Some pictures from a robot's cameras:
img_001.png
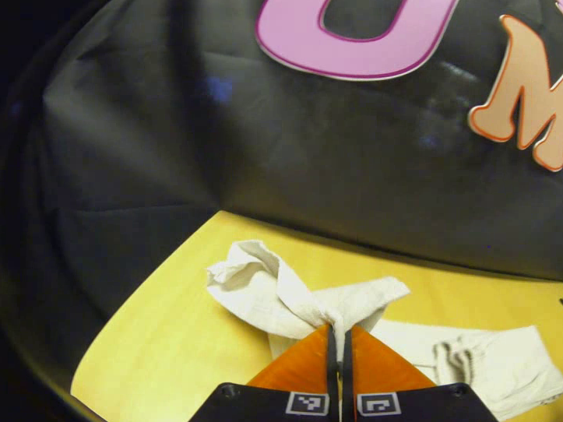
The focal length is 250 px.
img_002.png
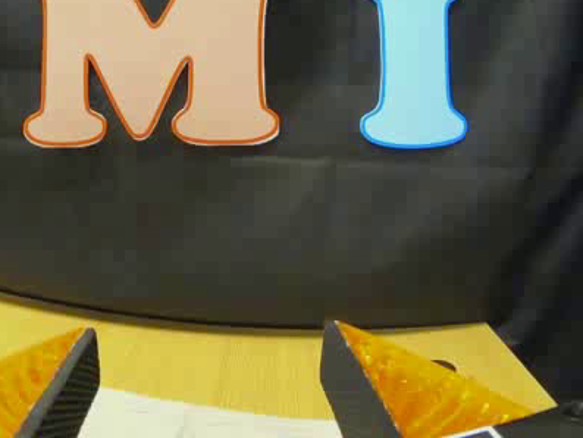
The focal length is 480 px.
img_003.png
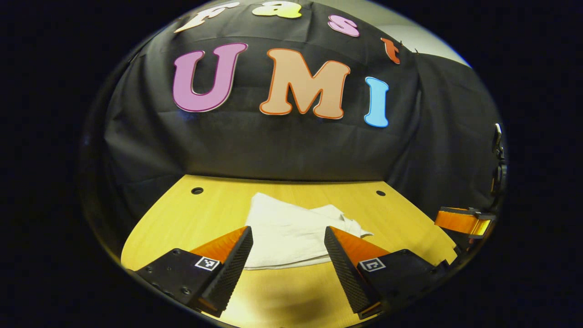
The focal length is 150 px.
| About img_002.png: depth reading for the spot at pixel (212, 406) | 53.7 centimetres |
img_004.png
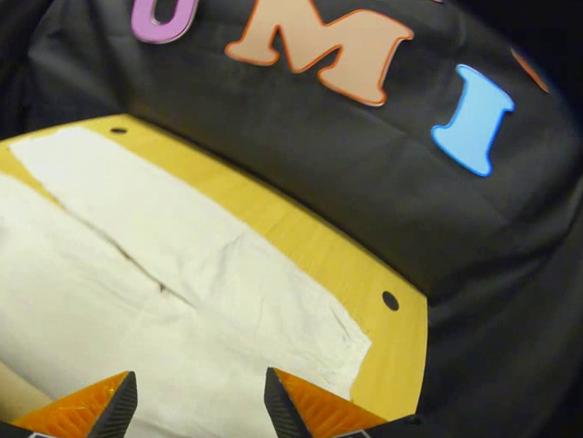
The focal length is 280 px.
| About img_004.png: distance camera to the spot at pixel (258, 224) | 53.5 centimetres |
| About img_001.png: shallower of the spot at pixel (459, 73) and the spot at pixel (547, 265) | the spot at pixel (459, 73) |
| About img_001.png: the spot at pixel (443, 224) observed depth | 40.3 centimetres |
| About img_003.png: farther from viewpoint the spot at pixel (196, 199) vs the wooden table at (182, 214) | the spot at pixel (196, 199) |
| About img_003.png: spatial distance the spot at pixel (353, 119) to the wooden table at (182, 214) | 74.8 centimetres |
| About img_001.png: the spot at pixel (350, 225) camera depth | 46.2 centimetres |
